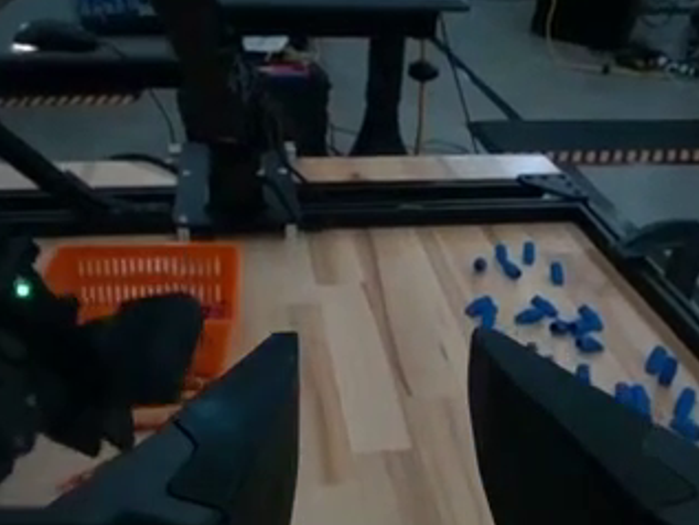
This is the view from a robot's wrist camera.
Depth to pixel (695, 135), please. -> 3384 millimetres
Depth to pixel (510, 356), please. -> 98 millimetres
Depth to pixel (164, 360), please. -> 337 millimetres
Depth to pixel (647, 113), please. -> 3627 millimetres
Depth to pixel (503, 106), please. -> 3571 millimetres
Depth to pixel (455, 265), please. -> 693 millimetres
